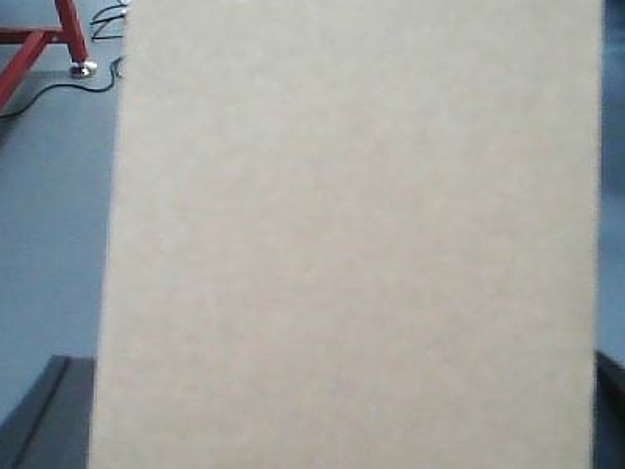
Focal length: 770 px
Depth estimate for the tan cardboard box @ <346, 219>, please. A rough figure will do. Around 0.08 m
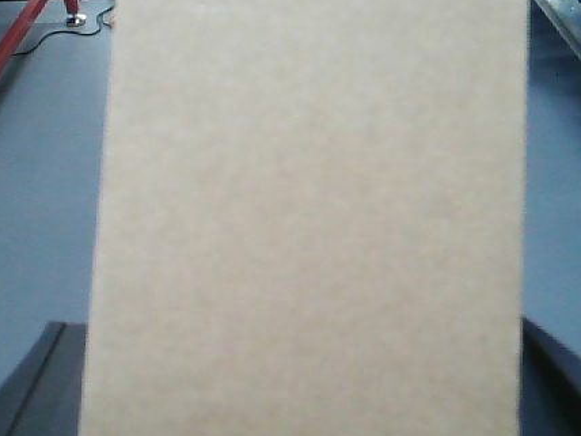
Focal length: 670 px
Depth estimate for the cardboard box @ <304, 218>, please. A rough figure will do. Around 0.08 m
